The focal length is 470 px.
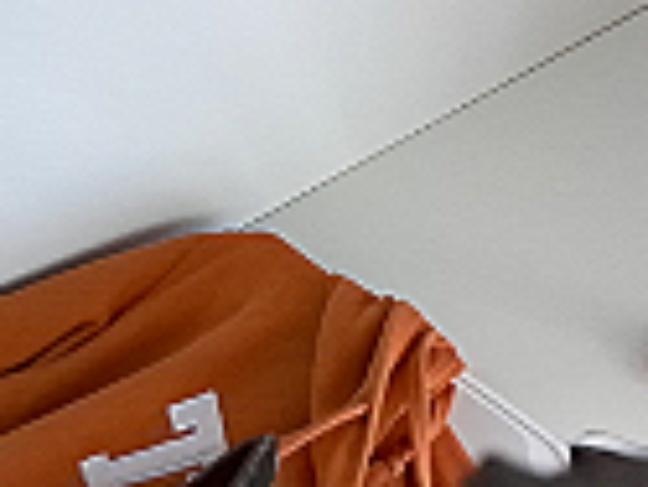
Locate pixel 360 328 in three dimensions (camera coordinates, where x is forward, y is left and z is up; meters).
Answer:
(0.261, -0.021, -0.048)

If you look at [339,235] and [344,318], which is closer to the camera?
[344,318]

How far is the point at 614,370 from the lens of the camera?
1.042 ft

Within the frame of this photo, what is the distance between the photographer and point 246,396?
0.277m

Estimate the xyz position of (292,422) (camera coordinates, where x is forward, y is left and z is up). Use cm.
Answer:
(26.3, 1.8, -10.2)

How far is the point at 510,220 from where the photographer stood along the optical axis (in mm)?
358

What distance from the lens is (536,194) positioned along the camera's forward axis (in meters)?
0.360

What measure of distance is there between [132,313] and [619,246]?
0.352 m

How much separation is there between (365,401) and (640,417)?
0.210 meters

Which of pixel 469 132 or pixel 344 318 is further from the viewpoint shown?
pixel 469 132

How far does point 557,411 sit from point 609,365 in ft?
0.162

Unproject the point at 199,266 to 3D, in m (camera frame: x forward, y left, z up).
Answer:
(0.318, 0.085, -0.016)

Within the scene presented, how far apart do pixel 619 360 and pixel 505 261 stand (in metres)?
0.102

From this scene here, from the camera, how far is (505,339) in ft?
1.101

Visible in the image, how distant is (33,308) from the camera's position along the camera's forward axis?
0.319 m

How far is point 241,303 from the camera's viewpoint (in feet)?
0.986

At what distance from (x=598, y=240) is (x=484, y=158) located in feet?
0.346

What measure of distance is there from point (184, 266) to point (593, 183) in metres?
0.311

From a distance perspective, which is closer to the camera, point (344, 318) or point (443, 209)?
point (344, 318)

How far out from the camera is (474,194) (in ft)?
1.209

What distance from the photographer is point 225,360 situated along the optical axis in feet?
0.939
